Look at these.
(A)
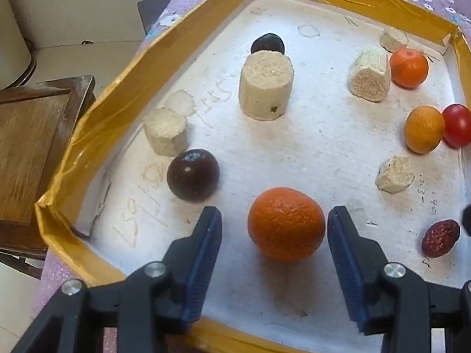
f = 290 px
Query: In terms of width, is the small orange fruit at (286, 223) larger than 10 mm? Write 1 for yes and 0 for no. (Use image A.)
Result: 1
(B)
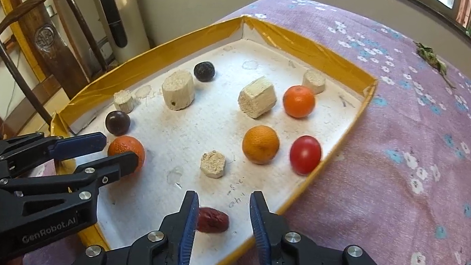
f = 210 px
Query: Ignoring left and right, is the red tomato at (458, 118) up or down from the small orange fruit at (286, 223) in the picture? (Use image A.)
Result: Up
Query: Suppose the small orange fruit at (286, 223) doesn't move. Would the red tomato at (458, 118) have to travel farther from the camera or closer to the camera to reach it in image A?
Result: Closer
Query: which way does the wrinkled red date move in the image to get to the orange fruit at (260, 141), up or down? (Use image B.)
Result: Up
